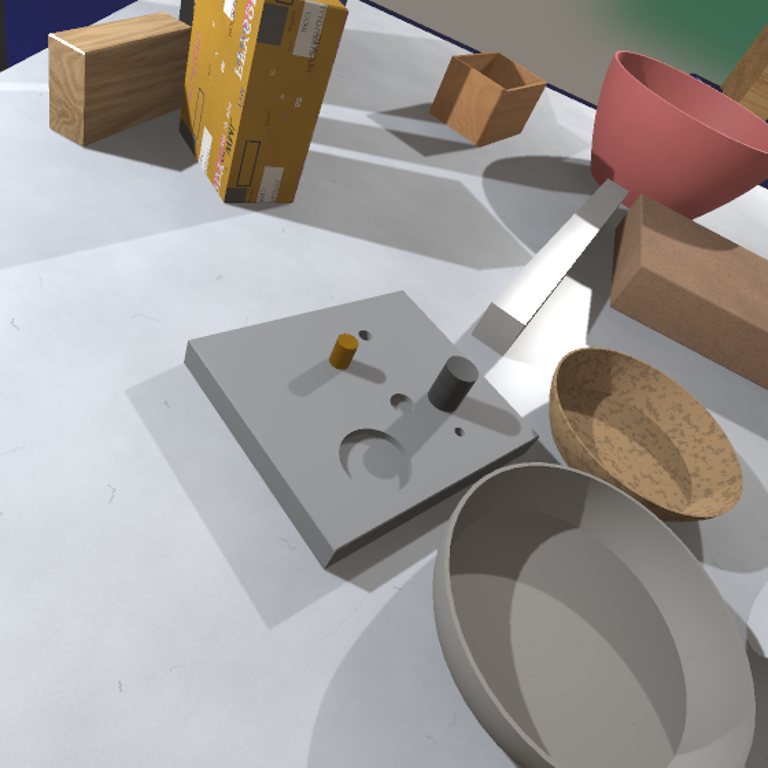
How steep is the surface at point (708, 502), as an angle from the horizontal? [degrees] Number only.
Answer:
61
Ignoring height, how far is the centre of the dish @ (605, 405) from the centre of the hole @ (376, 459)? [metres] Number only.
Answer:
0.14
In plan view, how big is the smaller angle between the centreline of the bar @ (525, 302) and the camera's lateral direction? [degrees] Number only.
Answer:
59
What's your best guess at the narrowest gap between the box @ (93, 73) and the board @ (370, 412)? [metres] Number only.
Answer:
0.15
